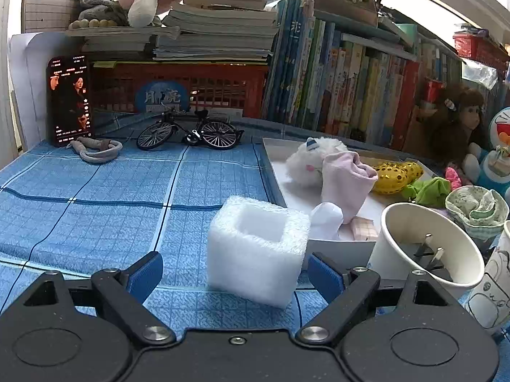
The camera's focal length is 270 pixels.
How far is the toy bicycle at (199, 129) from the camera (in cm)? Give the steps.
Real size ≈ 16.6 cm
Edges: (144, 129), (238, 129)
Apparent size = 238 - 144 = 94 px
Depth = focal length × real size / apparent size = 270 × 16.6 / 94 = 47.7 cm
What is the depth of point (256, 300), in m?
0.174
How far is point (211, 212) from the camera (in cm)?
27.6
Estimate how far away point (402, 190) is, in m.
0.331
